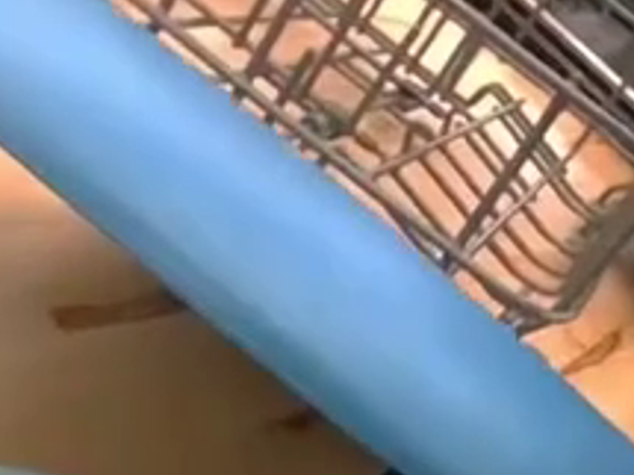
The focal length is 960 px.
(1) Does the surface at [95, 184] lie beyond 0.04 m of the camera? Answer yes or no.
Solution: Yes.
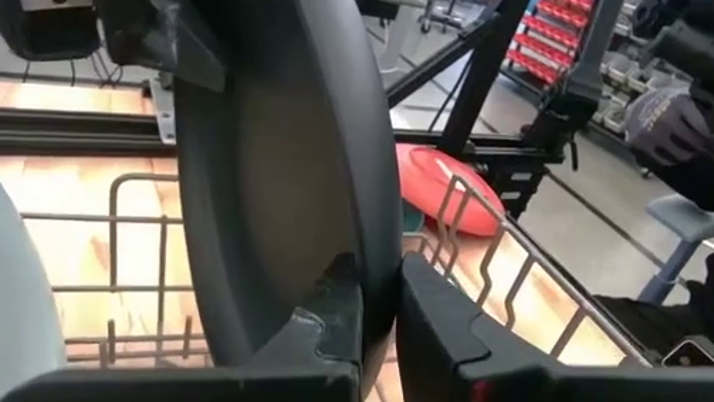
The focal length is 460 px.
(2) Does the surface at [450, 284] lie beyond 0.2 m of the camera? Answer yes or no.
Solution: No.
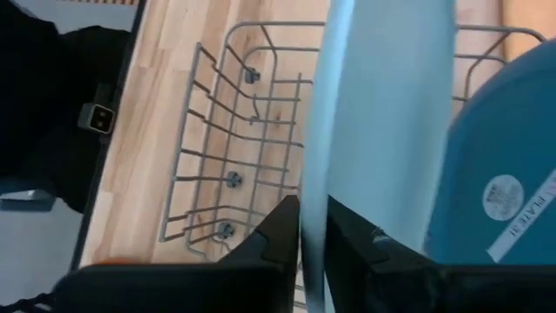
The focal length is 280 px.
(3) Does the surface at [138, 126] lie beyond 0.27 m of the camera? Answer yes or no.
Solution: Yes.
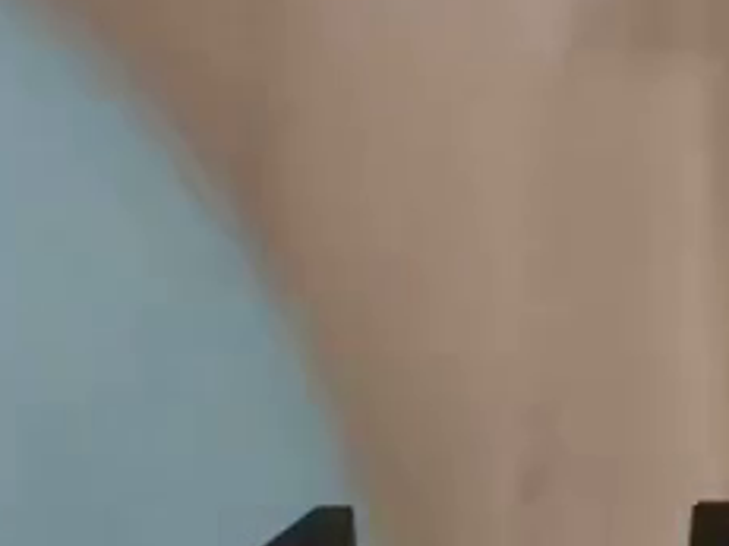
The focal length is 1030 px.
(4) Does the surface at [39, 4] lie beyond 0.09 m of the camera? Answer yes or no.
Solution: Yes.
